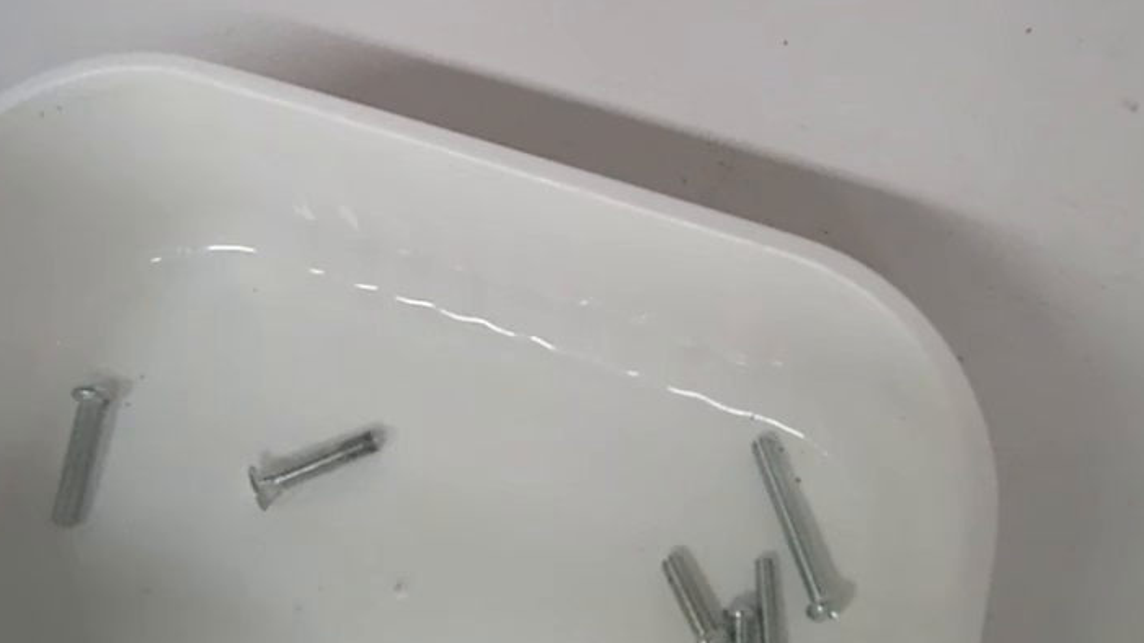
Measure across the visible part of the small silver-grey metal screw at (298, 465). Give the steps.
Physical size ≈ 3.3 cm
Edge pixels: (253, 488), (376, 426)
Size in pixels = √((376 − 253)² + (488 − 426)²) = 138 px
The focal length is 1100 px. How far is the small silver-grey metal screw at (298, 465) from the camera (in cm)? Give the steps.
Distance from the camera = focal length × physical size / size in pixels = 1100 × 3.3 / 138 = 26.3 cm
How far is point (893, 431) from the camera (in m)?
0.26
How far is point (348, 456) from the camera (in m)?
0.28
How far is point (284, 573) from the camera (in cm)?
27.1
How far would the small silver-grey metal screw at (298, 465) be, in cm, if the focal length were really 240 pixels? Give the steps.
Distance from the camera = focal length × physical size / size in pixels = 240 × 3.3 / 138 = 5.7 cm
